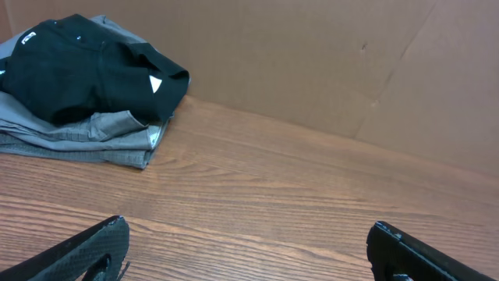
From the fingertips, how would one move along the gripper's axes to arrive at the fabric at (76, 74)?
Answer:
22.6 centimeters left, 0.6 centimeters up and 26.0 centimeters forward from the fingertips.
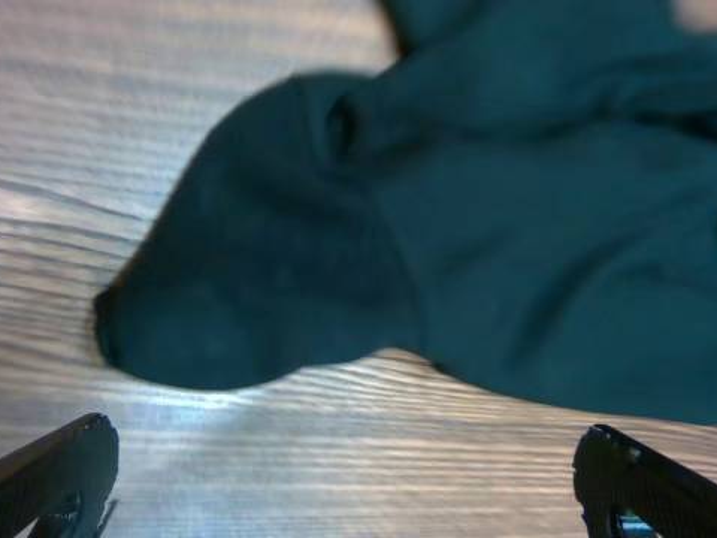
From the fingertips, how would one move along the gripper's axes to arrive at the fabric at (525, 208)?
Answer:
7.5 centimeters right, 0.5 centimeters up and 12.6 centimeters forward from the fingertips.
